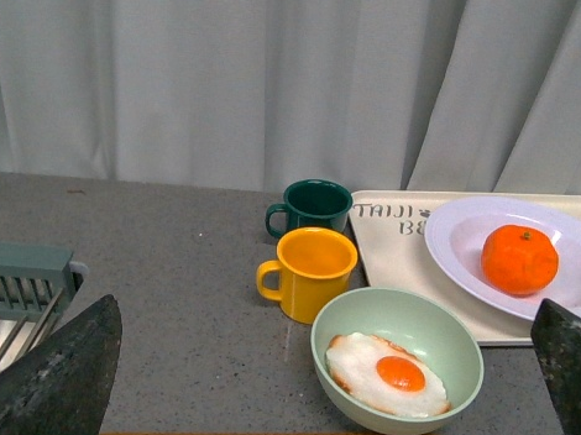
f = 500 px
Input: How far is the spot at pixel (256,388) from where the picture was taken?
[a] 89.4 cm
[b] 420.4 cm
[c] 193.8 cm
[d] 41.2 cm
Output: d
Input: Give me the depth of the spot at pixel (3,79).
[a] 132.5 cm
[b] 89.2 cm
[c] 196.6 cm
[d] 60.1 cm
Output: d
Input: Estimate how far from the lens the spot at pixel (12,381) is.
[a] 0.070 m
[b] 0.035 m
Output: a
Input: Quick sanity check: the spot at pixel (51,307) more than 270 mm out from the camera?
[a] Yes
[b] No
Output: a
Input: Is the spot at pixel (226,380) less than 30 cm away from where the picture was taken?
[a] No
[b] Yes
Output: a
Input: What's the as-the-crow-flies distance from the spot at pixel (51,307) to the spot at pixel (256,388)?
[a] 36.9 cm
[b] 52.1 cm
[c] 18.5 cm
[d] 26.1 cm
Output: d
